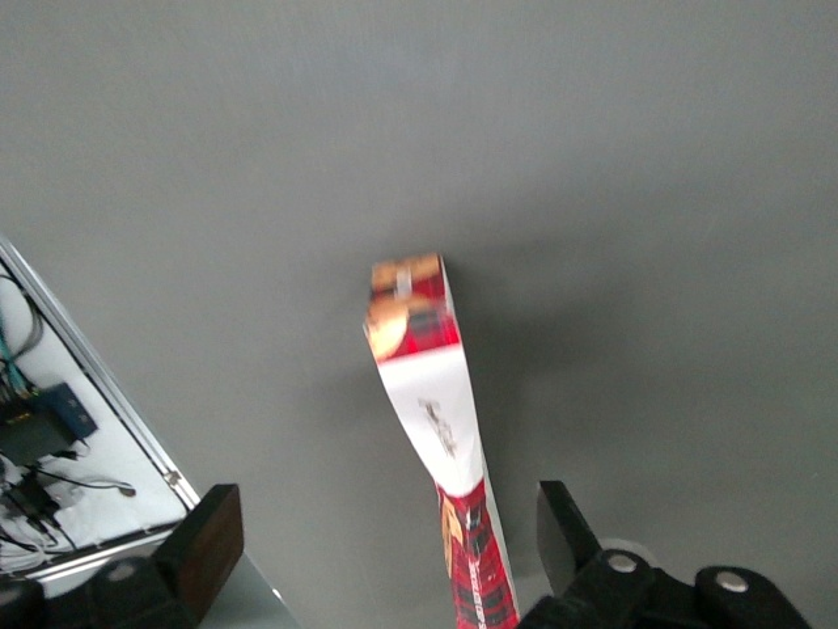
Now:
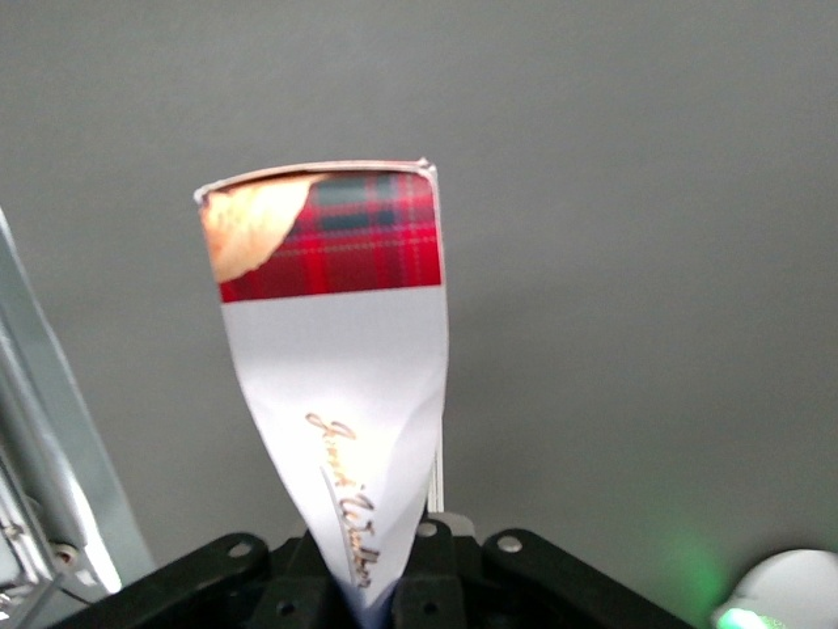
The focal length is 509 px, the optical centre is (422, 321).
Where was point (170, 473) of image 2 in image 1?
[232, 440]
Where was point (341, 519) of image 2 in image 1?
moved
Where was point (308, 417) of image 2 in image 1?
moved
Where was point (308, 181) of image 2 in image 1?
moved
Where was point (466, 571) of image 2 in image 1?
on the gripper
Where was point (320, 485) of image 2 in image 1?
moved
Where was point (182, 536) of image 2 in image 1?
[266, 514]
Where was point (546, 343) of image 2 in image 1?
[788, 180]
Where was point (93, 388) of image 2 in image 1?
[109, 340]
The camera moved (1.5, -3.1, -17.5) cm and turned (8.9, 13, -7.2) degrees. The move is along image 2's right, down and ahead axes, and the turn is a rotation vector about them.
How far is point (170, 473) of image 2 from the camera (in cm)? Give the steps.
In image 1: (232, 440)
Lens distortion: small
Without the rotation = (232, 440) rotated by (-8.9, -13, 7.2) degrees = (49, 511)
Shift in x = 49 - 170 = -121 px
Pixels from centre = 49 - 422 = -373 px
Depth = (focal length * move right - pixels from centre * move ahead) / shift = (509 * 1.5 - (-373) * (-17.5)) / (-121) = (763.5 - 6527.5) / (-121) = -5764 / (-121) = 47.6 cm
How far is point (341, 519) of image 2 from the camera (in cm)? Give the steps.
In image 1: it moved, so can't triangulate
Depth ≈ 9.1 cm
